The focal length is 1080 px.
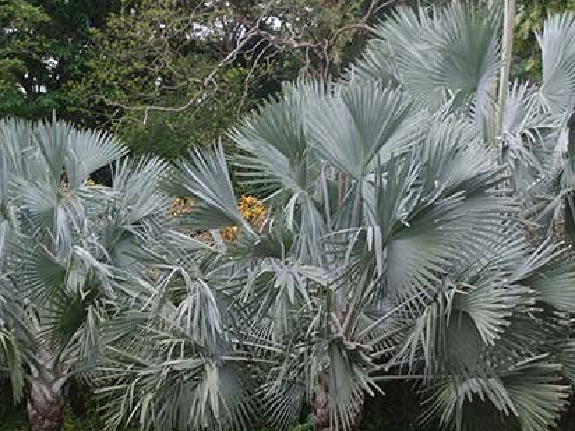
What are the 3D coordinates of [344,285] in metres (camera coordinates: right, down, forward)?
(0.56, 0.69, 10.63)

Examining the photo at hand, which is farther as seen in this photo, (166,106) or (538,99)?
(166,106)

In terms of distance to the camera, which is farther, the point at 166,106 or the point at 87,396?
the point at 166,106

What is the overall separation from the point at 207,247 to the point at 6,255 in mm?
3140

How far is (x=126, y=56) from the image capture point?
69.8 feet

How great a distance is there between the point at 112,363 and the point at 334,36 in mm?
10524

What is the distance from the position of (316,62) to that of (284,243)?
456 inches

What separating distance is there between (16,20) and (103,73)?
231 centimetres

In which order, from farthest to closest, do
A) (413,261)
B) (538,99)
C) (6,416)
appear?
(6,416), (538,99), (413,261)

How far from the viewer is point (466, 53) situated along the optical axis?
12153mm

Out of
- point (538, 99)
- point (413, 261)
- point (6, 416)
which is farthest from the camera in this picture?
point (6, 416)

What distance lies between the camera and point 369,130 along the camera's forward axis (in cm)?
1024

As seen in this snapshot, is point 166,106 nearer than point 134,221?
No

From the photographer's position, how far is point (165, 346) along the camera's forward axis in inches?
420

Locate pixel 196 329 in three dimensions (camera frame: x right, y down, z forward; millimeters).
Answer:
(-886, 1110, 10443)

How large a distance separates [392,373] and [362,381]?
4808 millimetres

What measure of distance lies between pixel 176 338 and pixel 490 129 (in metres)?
4.40

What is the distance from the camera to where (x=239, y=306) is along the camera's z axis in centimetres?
1062

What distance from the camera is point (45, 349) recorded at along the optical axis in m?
13.7

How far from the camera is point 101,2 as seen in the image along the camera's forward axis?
24.7 meters

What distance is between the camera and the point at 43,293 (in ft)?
39.2

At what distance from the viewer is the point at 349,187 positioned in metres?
10.8

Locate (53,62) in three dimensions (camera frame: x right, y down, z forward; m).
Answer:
(-5.33, -3.50, 24.74)
